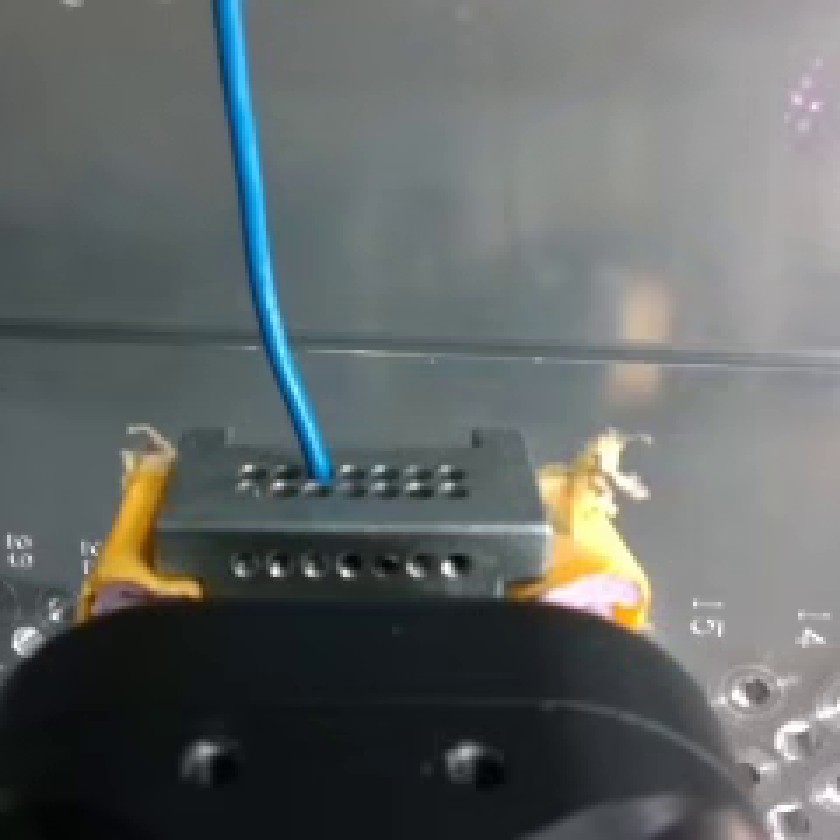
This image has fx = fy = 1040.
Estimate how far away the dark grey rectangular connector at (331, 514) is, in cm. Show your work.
Real size ≈ 4.3 cm
Edges: (162, 514), (544, 514)
Size in the image = 544 - 162 = 382 px
Depth = focal length · real size / size in the image = 1040 · 4.3 / 382 = 11.7 cm
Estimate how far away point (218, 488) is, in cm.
12.3
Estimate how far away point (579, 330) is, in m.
0.207
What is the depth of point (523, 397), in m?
0.214
